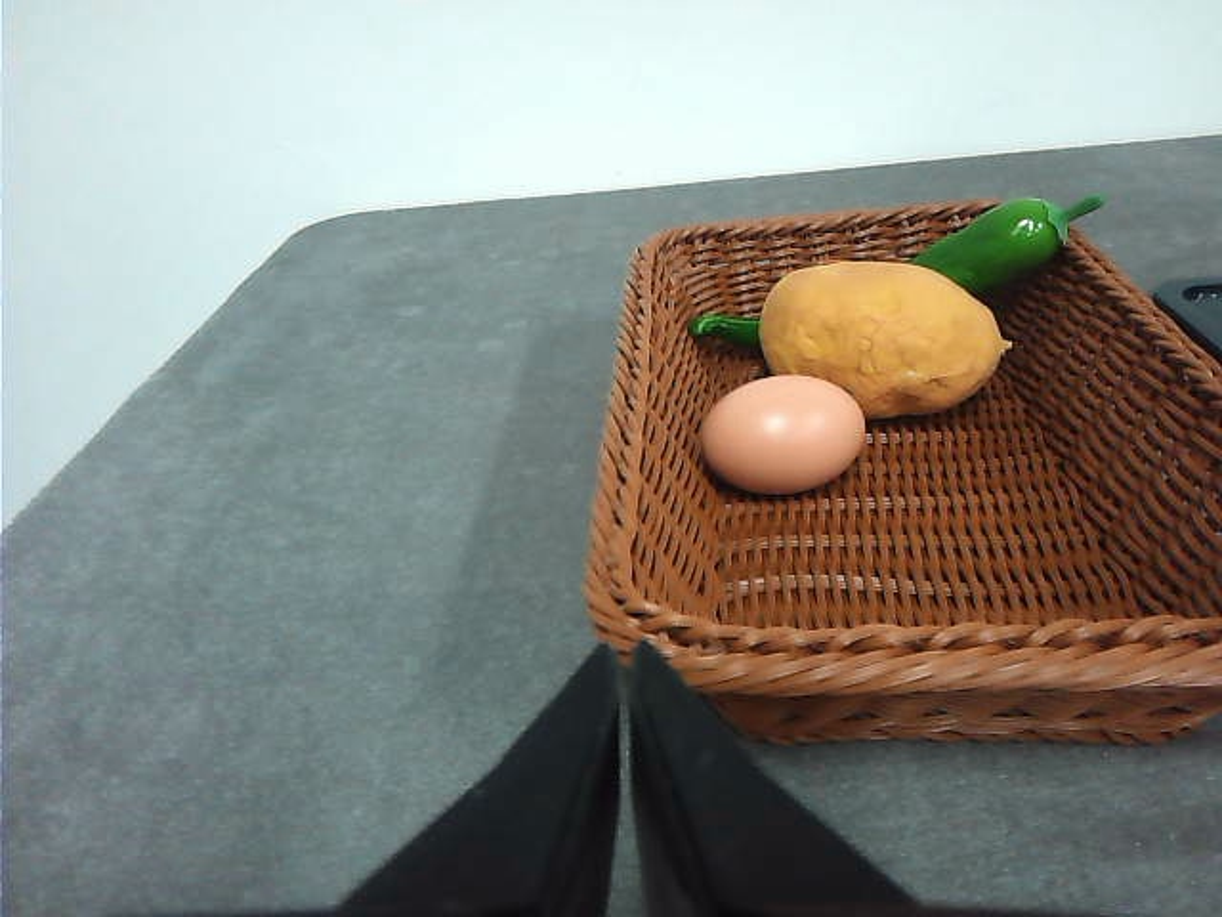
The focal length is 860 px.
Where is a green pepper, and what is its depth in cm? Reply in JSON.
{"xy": [997, 241], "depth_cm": 36.8}
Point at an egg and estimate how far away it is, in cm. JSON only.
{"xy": [781, 432], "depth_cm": 30.3}
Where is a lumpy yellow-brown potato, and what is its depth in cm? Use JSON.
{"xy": [883, 339], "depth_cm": 32.6}
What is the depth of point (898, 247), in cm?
42.4
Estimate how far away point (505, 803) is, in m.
0.081
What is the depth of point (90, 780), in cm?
25.9
